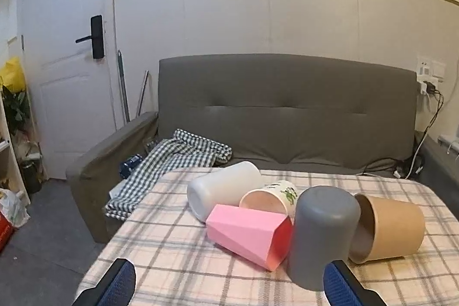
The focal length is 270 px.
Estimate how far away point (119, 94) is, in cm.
132.3
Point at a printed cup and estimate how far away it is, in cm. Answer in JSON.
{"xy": [271, 197], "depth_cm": 33.6}
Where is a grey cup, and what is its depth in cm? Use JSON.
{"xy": [320, 235], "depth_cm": 24.5}
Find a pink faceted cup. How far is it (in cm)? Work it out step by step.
Pixel: (249, 235)
Edge pixels: (238, 255), (260, 210)
Size in the image = √((260 - 238)² + (255 - 210)²) = 50 px
Physical size ≈ 6.0 cm
Depth = focal length × physical size / size in the image = 270 × 6.0 / 50 = 32.4 cm
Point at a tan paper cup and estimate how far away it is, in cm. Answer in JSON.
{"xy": [389, 234], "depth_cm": 26.5}
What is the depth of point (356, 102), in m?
0.959
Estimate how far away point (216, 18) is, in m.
1.029
